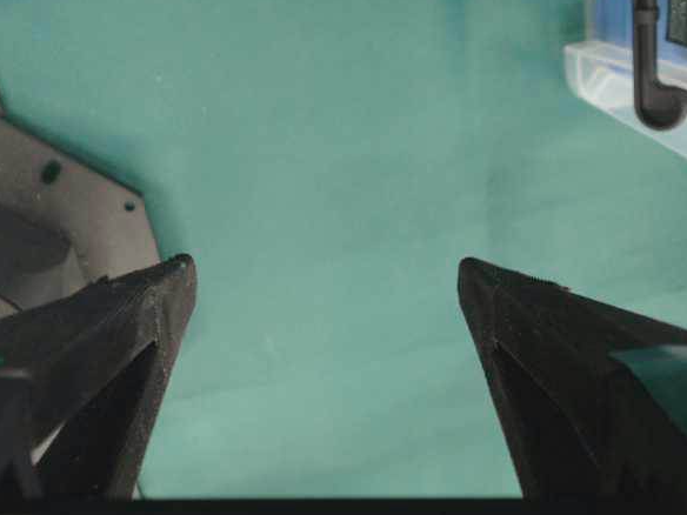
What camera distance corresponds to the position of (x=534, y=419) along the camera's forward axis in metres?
0.13

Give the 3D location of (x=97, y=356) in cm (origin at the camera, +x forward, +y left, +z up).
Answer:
(11.3, 3.7, -1.5)

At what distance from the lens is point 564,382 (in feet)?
0.36

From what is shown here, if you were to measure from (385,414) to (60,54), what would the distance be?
284 mm

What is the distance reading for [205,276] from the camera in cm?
41.4

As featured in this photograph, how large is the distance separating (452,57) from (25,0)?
209 mm

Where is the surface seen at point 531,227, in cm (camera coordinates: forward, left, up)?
(43.9, -10.9, 1.8)

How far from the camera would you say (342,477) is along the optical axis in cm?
49.4

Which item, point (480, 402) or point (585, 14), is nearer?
point (585, 14)

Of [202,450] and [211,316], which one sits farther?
[202,450]

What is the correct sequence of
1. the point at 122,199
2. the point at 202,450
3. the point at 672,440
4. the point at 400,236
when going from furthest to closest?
the point at 202,450, the point at 400,236, the point at 122,199, the point at 672,440

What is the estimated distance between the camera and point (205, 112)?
375 millimetres

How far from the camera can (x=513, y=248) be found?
1.454 feet

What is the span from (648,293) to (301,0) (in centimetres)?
28.3

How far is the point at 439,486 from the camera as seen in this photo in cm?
51.1

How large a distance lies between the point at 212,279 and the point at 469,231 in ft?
0.49

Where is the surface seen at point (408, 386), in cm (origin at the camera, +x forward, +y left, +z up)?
(47.1, -4.1, -8.0)

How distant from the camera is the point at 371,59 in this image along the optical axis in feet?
1.24

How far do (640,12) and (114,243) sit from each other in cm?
26.5

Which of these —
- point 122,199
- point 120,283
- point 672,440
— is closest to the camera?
point 672,440

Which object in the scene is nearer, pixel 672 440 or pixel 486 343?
pixel 672 440

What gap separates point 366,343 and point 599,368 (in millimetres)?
357

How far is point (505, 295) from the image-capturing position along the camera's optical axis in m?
0.13
